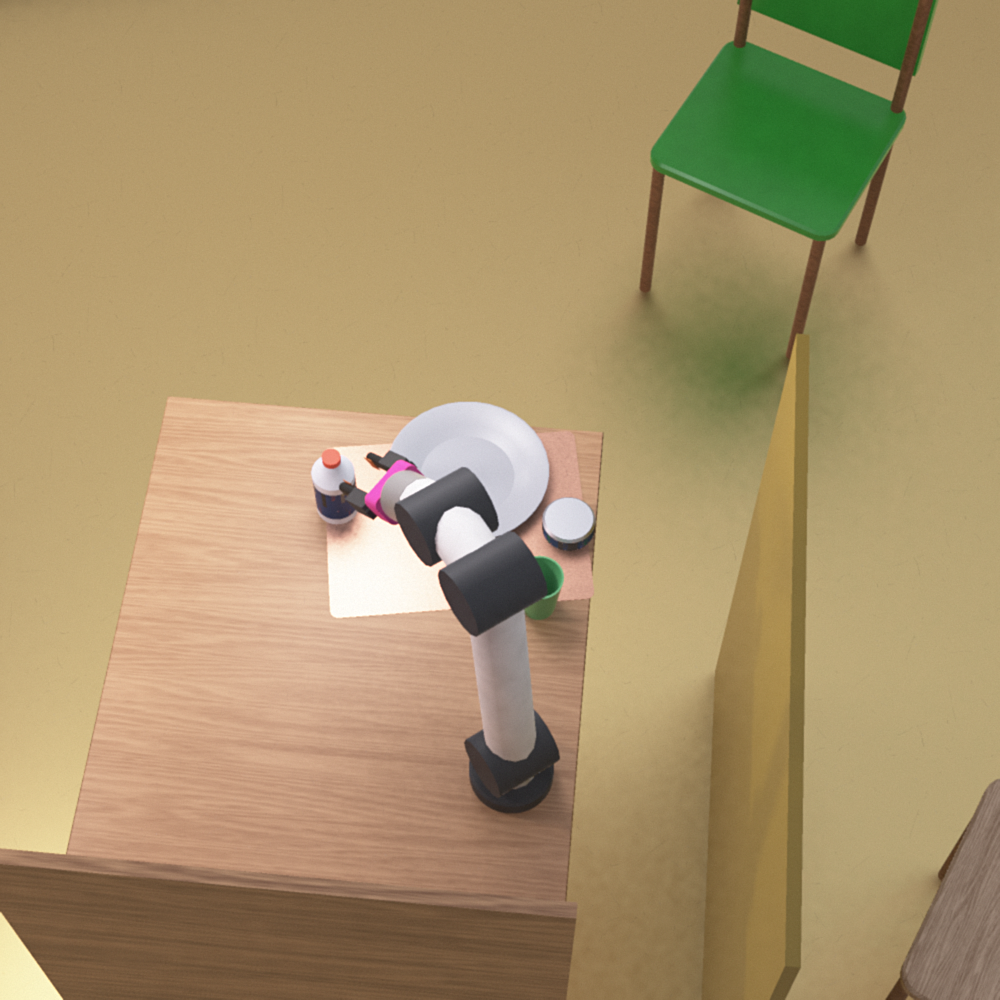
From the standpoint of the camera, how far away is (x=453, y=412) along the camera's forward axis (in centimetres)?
311.0

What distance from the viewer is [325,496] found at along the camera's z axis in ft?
9.68

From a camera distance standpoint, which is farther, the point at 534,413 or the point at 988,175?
the point at 988,175

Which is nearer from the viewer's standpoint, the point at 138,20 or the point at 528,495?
the point at 528,495

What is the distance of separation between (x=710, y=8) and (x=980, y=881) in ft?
8.39

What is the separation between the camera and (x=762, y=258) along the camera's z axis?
4.43 metres

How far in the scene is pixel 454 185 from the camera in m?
4.54

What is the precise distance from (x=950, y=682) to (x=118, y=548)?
1.78m

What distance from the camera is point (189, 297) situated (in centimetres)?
436.0

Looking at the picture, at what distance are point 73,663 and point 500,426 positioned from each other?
1.27 meters

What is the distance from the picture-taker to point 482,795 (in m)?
2.75

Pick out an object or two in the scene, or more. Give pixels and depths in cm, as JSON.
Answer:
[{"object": "bottle", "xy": [328, 486], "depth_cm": 292.7}]

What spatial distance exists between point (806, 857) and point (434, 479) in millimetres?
1193

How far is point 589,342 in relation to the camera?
4.30 meters

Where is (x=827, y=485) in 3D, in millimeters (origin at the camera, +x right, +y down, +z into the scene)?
(720, -32, 4108)

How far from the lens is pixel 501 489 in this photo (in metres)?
3.05

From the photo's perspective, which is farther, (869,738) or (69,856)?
(869,738)

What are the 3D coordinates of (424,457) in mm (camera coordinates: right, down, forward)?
(-125, -70, 3081)
